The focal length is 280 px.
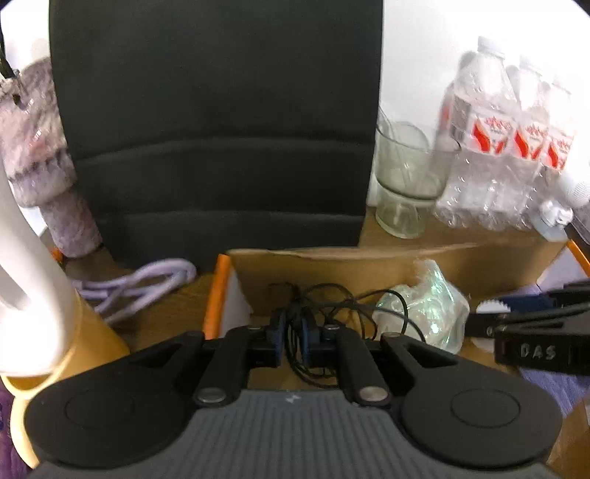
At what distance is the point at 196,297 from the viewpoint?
231 millimetres

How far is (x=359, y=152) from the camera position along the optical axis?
172 millimetres

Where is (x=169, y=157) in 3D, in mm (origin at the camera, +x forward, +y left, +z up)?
(183, 93, 67)

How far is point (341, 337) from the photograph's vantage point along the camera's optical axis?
0.309 ft

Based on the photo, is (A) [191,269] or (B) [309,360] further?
(A) [191,269]

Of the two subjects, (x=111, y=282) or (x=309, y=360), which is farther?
(x=111, y=282)

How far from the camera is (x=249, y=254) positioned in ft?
0.560

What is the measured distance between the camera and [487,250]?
0.583ft

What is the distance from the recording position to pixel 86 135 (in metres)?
0.165

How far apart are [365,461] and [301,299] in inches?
6.07

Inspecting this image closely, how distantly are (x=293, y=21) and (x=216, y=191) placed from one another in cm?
13.4

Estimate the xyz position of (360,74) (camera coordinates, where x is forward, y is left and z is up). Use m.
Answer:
(0.136, -0.039, 0.101)

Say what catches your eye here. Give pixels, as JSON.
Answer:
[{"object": "lilac cord", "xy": [136, 284]}]

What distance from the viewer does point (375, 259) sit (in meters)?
0.175

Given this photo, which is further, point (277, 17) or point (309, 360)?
point (277, 17)

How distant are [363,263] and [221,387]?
0.136m

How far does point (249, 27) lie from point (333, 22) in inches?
1.89

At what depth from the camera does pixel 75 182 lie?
8.43 inches
